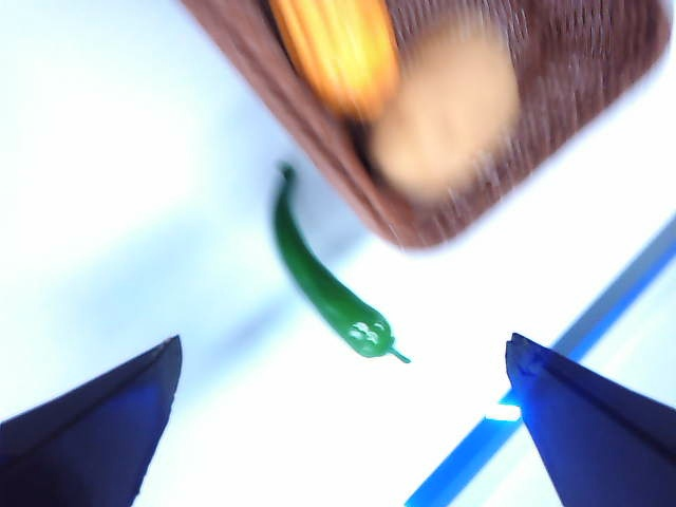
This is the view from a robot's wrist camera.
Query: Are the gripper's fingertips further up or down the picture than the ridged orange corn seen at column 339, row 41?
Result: In the picture, the gripper's fingertips appear further down.
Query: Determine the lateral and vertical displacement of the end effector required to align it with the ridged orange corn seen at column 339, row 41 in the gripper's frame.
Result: Just 0.1 inches left and 3.4 inches up.
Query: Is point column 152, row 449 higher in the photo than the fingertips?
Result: No.
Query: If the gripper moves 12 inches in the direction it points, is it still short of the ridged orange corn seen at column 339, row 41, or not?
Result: no
